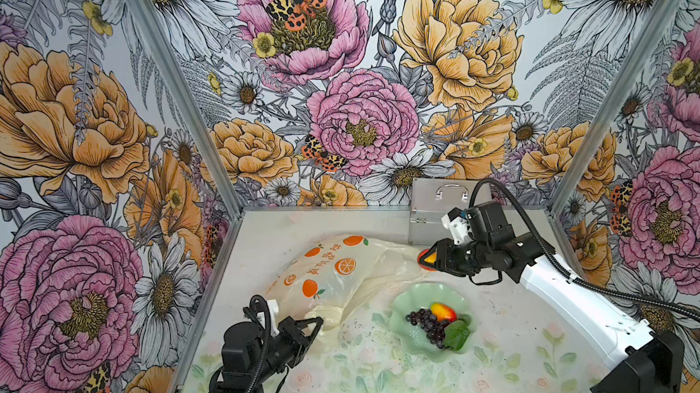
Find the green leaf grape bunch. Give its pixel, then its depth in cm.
(450, 334), 84.8 cm
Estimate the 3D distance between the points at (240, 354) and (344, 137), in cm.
73.8
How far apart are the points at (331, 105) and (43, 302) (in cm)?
77.6
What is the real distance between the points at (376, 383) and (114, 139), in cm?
80.9
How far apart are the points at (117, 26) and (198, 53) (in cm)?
18.0
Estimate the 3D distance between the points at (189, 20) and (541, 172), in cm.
112.6
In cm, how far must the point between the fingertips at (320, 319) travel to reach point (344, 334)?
20.1
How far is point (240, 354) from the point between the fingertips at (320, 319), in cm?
23.0
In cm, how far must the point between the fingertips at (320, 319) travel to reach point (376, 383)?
23.8
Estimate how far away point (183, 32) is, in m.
0.837
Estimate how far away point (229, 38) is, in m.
0.850
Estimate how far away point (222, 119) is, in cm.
101.7
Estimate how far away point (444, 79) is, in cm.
93.4
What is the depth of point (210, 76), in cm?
91.9
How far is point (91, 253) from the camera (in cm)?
65.2
